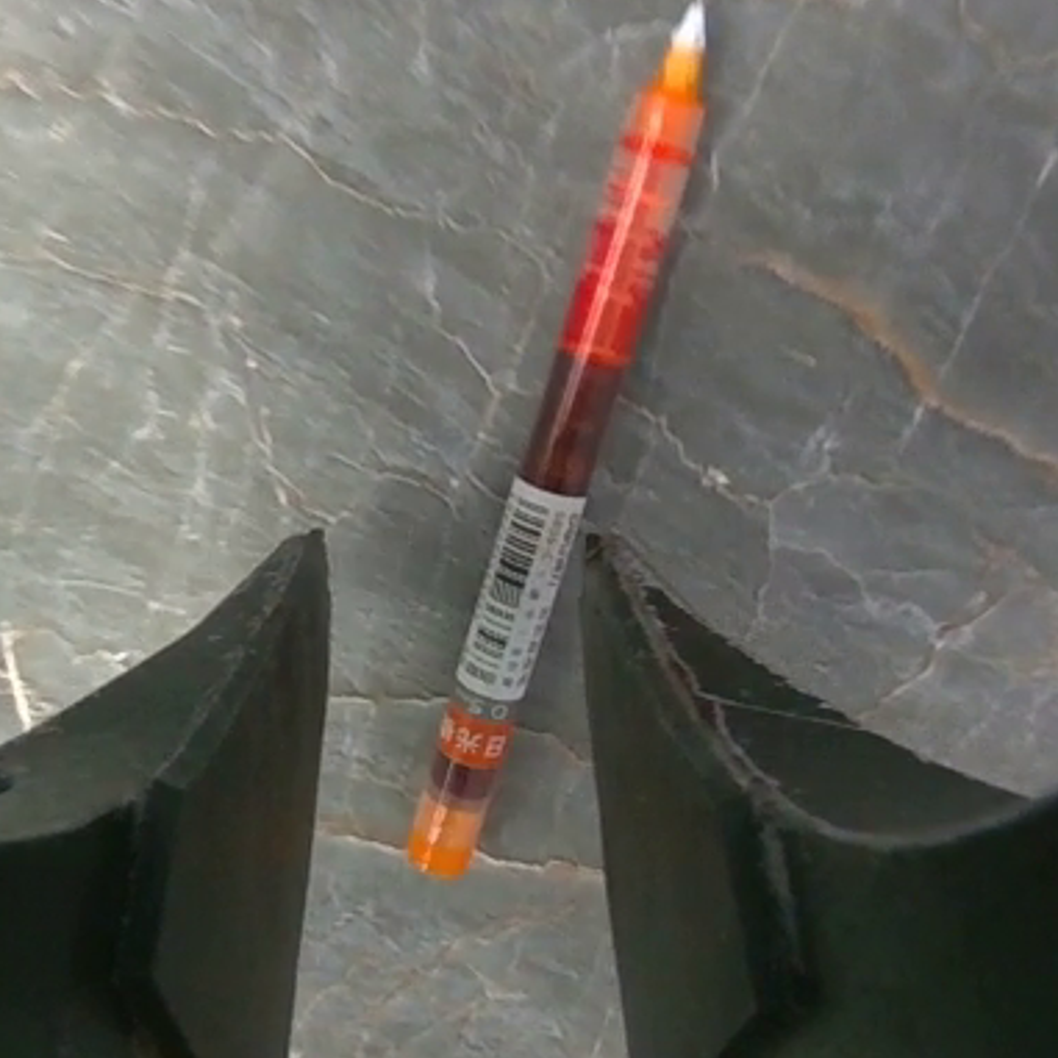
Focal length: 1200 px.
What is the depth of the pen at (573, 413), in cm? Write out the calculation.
True size ≈ 12.2 cm
Opposite edges: (429, 874), (701, 8)
Size in pixels = √((701 − 429)² + (874 − 8)²) = 908 px
Depth = focal length × true size ÷ size in pixels = 1200 × 12.2 ÷ 908 = 16.1 cm
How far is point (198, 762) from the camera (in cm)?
7.9
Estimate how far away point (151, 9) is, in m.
0.151
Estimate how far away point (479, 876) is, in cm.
17.7
